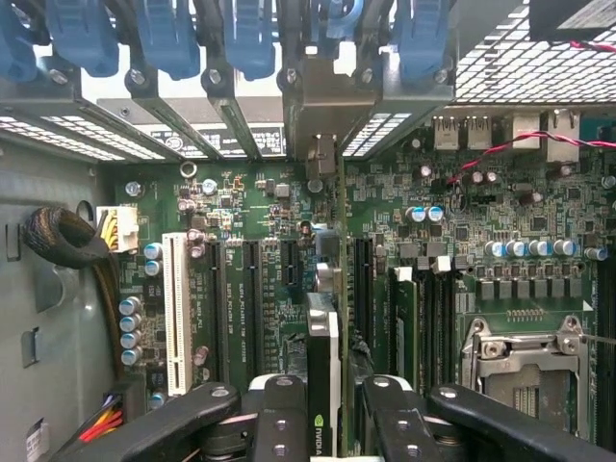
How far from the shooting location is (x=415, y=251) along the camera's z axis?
0.211 meters

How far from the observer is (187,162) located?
0.678 feet

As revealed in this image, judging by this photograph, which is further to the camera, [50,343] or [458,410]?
[50,343]

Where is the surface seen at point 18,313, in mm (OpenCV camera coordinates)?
(-111, 30, 144)

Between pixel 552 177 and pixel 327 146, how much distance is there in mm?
148

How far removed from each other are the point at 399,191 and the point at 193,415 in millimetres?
163

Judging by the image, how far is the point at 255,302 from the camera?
21.1 centimetres

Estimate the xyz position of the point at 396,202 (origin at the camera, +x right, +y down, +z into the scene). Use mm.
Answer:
(50, -19, 214)

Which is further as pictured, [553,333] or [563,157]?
[553,333]

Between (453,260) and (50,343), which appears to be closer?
(50,343)

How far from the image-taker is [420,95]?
104mm

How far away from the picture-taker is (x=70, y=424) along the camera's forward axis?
174mm

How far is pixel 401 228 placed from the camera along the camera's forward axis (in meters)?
0.214

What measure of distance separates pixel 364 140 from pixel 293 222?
0.231ft

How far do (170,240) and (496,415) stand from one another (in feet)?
0.537

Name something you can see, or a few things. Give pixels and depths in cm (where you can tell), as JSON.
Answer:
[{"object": "gpu", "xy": [322, 366]}, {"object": "CPU socket", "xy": [526, 372], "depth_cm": 21.8}]

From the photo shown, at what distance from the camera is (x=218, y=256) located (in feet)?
0.671

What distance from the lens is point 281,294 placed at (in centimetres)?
21.3
